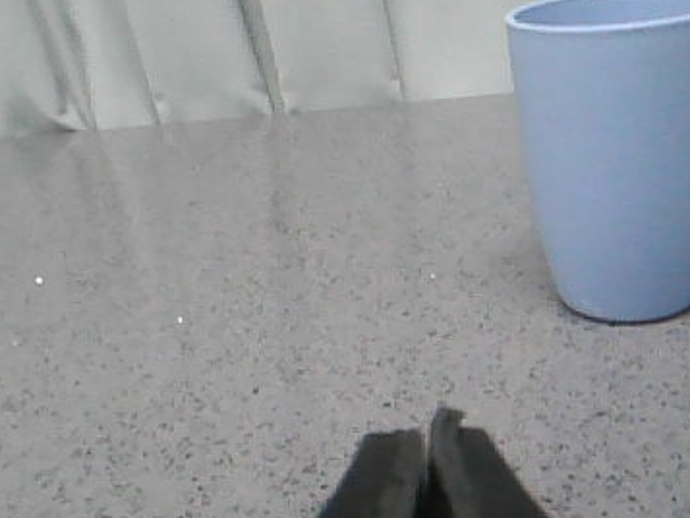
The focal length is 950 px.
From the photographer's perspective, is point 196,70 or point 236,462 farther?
point 196,70

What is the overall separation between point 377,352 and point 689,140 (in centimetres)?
12.9

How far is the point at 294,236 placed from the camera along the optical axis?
46.2 centimetres

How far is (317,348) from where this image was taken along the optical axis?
1.139 feet

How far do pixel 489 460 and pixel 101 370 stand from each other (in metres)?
0.271

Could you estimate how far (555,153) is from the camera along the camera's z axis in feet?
1.015

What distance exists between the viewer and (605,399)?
288mm

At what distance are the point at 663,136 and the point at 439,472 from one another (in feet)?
0.703

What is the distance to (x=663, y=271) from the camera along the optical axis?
31.7cm

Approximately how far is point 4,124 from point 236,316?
1.411 ft

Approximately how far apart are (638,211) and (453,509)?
0.229 meters

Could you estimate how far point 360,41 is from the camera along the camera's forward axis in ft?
2.194

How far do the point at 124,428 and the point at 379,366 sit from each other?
0.086m

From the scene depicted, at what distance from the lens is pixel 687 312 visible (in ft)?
1.089

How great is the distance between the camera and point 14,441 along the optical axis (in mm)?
319

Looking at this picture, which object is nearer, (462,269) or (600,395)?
(600,395)

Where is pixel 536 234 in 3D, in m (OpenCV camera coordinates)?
(0.086, -0.011, 0.422)

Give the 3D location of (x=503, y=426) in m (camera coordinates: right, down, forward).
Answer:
(0.048, 0.050, 0.282)

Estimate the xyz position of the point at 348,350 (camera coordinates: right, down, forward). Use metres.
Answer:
(0.001, 0.033, 0.343)

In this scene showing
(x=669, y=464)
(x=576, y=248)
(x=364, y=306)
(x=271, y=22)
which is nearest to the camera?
(x=669, y=464)

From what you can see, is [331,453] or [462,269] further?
[462,269]

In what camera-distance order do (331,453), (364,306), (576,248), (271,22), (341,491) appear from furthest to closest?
1. (271,22)
2. (364,306)
3. (576,248)
4. (331,453)
5. (341,491)

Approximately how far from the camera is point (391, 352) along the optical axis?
1.106ft
